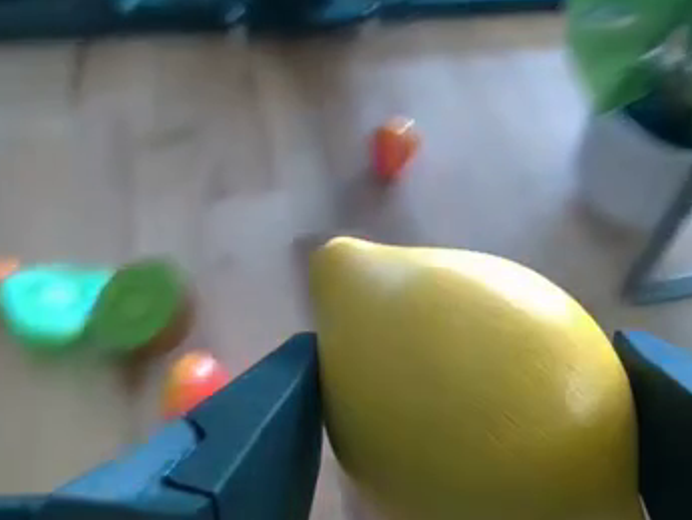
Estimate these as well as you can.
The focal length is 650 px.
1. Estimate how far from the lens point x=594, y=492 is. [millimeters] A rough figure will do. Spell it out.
Eighty-two millimetres
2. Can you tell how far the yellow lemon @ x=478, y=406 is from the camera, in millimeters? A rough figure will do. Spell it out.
Eighty-one millimetres
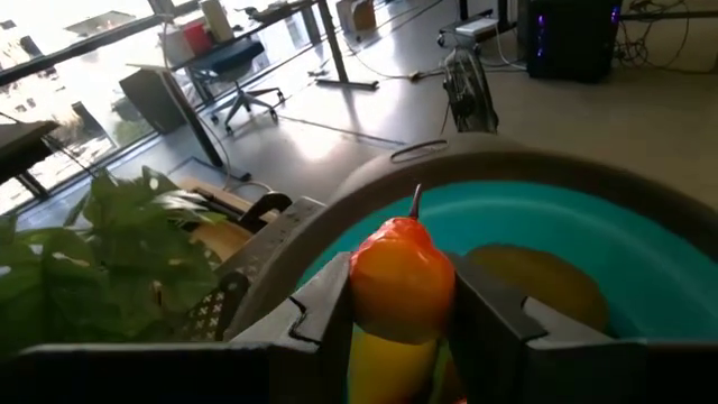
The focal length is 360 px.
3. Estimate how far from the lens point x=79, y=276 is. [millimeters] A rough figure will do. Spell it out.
Two hundred twenty millimetres
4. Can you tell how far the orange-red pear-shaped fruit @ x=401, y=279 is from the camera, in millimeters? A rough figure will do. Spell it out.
Eighty-five millimetres
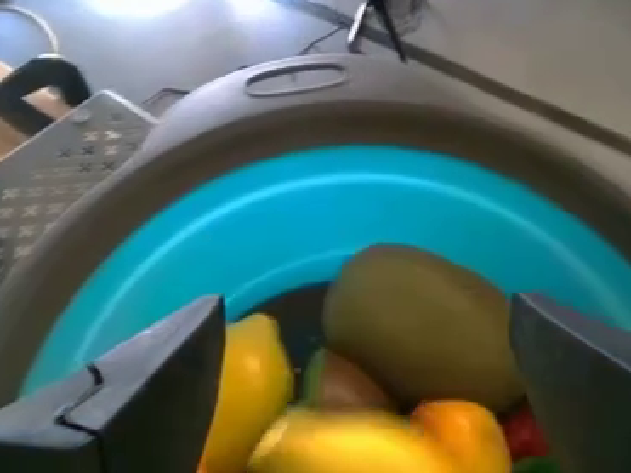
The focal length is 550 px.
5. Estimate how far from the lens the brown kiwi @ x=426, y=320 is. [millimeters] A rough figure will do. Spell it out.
One hundred sixty-six millimetres
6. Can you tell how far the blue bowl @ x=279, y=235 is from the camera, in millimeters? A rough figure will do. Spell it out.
One hundred ninety-four millimetres
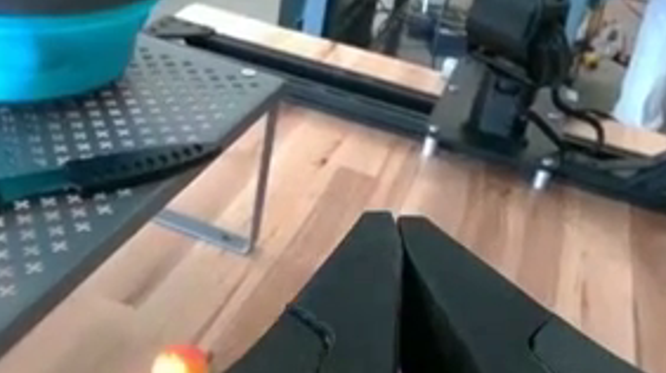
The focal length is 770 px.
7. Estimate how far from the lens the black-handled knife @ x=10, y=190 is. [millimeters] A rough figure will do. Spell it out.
Three hundred thirty-seven millimetres
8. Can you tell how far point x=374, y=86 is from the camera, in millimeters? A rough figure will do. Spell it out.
Seven hundred ninety-eight millimetres
